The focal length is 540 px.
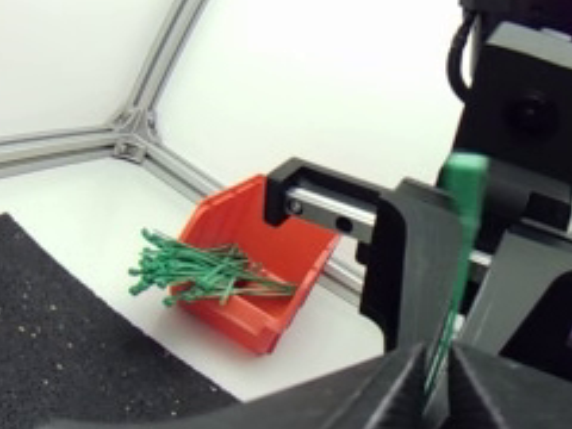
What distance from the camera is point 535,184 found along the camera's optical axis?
0.166 meters

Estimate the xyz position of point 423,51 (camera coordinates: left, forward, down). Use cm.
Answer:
(-19.4, 75.3, -24.2)

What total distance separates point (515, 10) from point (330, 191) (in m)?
0.120

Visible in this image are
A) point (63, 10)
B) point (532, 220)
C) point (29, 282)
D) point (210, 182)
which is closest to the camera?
point (532, 220)

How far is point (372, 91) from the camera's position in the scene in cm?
79.1

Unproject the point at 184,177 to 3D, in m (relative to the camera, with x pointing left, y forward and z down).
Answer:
(0.170, 0.889, -0.060)

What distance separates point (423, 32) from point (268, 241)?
37.8 cm

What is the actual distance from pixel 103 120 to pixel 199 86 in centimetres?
17.2

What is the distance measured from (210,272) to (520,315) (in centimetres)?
44.7

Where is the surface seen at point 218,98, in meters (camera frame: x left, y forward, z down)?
(0.117, 0.880, -0.188)

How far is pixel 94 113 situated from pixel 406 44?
0.508m

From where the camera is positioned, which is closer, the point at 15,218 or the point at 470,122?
the point at 470,122

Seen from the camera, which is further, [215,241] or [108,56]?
[108,56]

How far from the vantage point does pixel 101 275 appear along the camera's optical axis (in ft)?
1.935

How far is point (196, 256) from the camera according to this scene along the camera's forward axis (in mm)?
564

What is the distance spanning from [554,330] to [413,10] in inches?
27.29

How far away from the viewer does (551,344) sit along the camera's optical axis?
0.154m

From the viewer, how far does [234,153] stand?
888 millimetres

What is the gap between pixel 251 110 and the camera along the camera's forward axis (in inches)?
34.00

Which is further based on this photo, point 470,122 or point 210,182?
point 210,182

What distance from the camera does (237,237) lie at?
2.458ft

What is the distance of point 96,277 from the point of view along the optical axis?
22.83 inches

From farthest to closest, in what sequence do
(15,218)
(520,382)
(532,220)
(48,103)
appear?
(48,103), (15,218), (532,220), (520,382)
